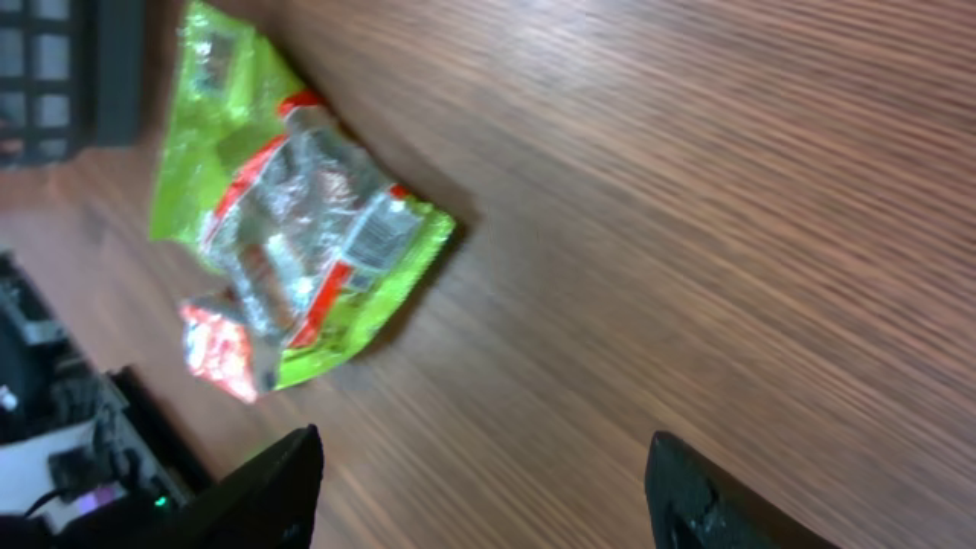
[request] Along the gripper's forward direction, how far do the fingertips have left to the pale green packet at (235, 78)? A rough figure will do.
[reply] about 19 cm
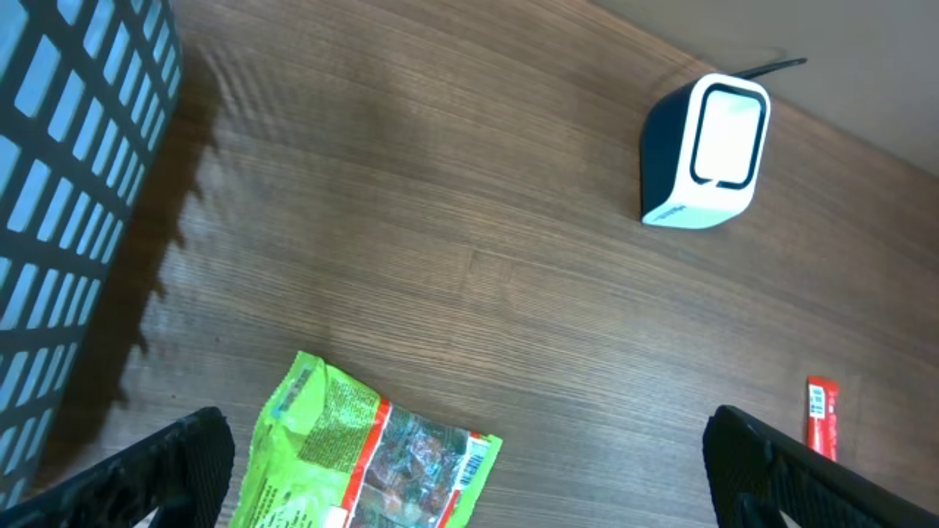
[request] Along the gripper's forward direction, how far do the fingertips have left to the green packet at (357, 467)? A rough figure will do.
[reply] about 16 cm
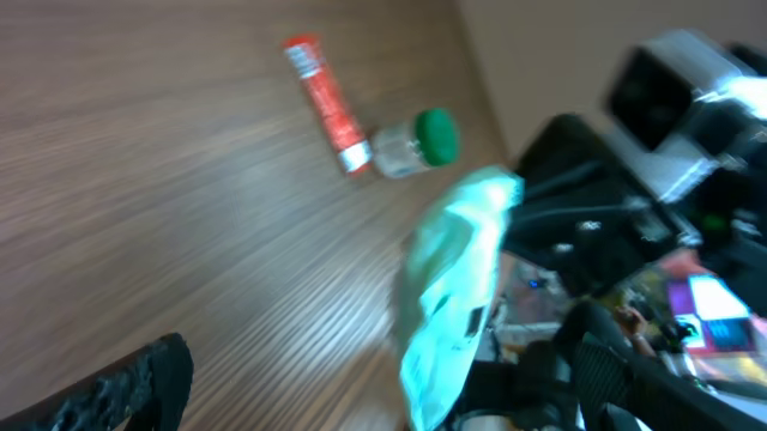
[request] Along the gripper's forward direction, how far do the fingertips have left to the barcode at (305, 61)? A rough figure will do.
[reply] about 36 cm
